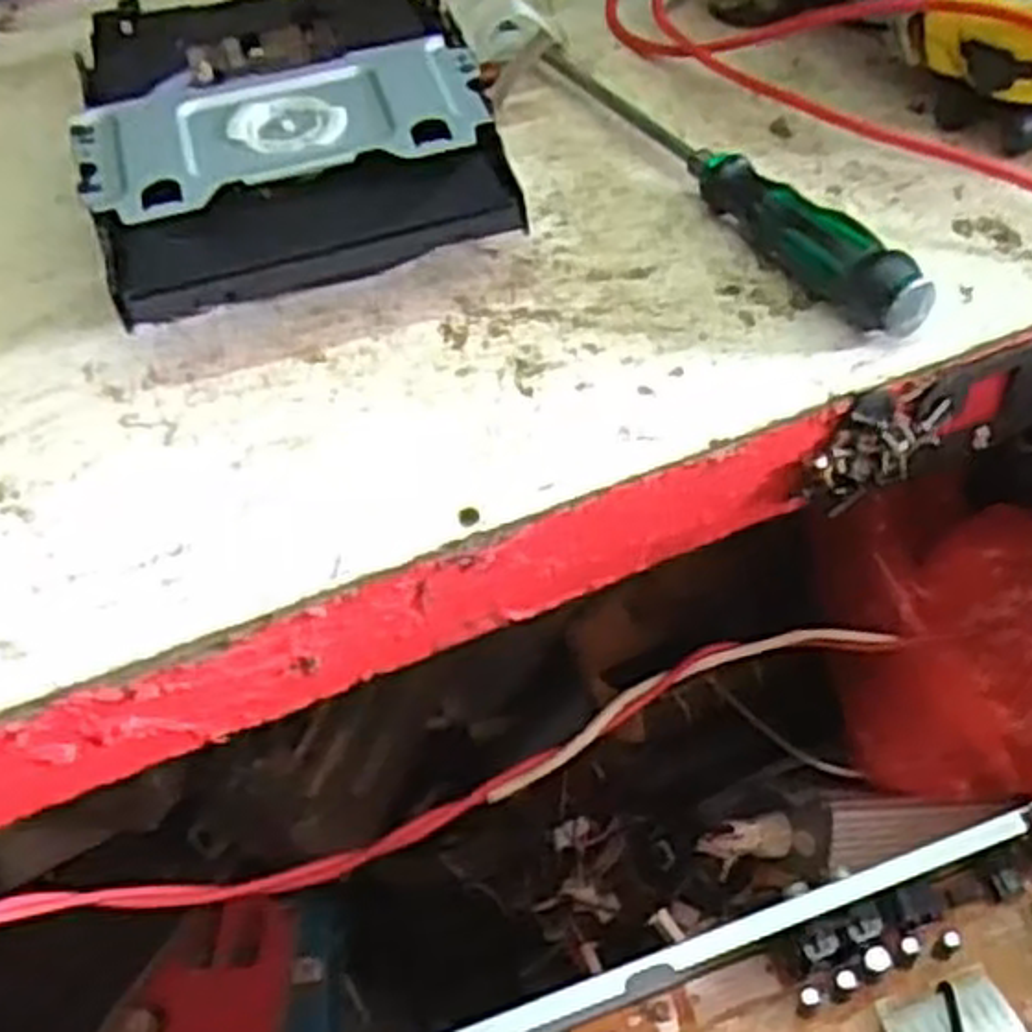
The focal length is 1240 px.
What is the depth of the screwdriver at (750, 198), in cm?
44.3
